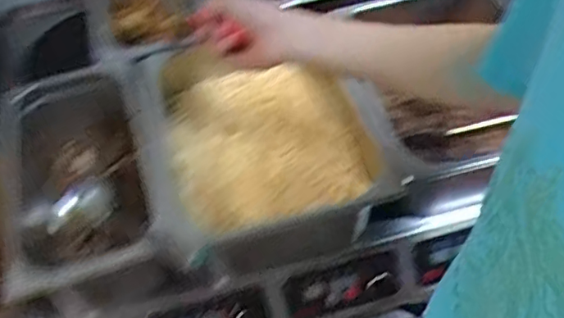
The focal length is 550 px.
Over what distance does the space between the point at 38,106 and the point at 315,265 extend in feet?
1.624

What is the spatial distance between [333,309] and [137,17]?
771 millimetres

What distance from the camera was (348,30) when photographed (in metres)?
0.811

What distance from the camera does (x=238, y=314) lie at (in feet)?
2.351

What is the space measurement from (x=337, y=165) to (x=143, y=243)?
0.870 feet

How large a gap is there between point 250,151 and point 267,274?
0.164m

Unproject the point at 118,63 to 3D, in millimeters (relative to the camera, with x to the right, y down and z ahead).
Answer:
(-257, -150, 868)

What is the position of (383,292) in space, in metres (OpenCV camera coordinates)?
(0.141, 0.186, 0.771)

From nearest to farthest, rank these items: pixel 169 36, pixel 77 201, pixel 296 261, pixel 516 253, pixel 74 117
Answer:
pixel 516 253
pixel 296 261
pixel 77 201
pixel 74 117
pixel 169 36

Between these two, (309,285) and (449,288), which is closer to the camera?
(449,288)

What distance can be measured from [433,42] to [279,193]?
0.355m

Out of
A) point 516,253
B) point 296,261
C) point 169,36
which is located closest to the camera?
point 516,253

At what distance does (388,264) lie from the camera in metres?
0.756

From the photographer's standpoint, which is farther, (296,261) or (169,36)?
(169,36)

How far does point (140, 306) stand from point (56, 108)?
377 millimetres

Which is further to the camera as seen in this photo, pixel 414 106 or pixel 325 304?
pixel 414 106

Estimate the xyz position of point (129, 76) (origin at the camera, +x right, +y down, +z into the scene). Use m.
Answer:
(-0.249, -0.135, 0.904)

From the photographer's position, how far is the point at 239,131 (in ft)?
2.503

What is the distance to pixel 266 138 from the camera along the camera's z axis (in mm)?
754

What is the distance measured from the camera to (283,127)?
0.765 meters

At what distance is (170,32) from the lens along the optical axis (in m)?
1.365

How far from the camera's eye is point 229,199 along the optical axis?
0.697 meters

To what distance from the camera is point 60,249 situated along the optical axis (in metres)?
0.720
